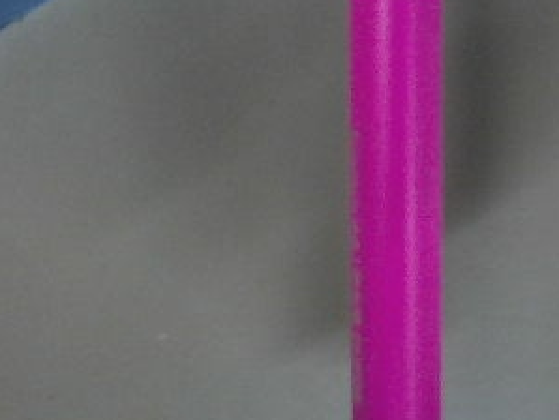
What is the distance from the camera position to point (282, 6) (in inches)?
7.21

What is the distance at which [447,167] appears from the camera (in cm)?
18.7

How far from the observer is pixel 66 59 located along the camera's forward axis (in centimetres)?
18.8

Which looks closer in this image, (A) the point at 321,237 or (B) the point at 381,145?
(B) the point at 381,145

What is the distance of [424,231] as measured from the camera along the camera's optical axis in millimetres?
141

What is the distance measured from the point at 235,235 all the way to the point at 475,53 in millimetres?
65

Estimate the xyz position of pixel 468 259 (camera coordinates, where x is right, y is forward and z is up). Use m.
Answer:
(0.042, 0.191, -0.011)

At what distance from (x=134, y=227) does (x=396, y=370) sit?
3.01 inches

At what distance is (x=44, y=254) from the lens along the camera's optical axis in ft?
0.65

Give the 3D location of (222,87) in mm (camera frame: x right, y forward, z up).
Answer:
(-12, 187, 26)

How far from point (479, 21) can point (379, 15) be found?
0.168 feet

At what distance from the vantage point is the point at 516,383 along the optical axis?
0.643 ft

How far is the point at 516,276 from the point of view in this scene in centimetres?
19.1

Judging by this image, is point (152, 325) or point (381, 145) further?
point (152, 325)

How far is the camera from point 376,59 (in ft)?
0.45

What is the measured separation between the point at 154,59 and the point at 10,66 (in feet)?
0.10

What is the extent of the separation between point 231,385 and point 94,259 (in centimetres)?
4.2

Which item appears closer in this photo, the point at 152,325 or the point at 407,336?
the point at 407,336

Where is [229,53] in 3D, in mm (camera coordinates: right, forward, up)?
(-11, 186, 33)

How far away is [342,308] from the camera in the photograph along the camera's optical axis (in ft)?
0.64
